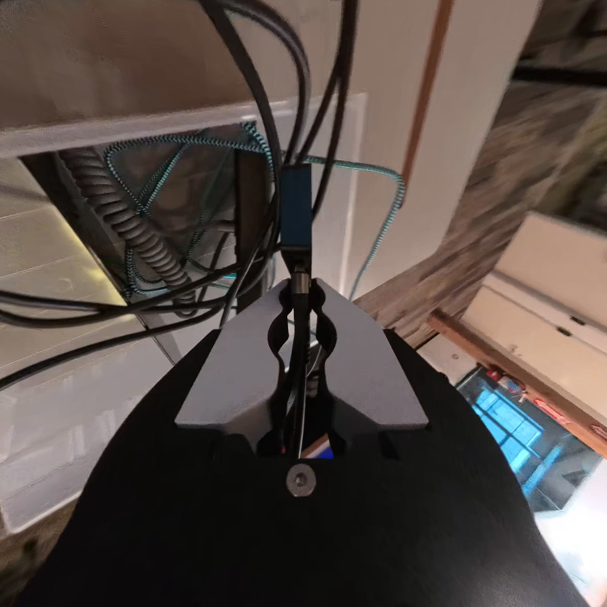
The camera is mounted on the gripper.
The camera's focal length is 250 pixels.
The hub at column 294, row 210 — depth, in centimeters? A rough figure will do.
10 centimeters
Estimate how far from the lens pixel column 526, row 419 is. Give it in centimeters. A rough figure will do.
419 centimeters
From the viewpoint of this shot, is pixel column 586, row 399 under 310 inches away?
yes
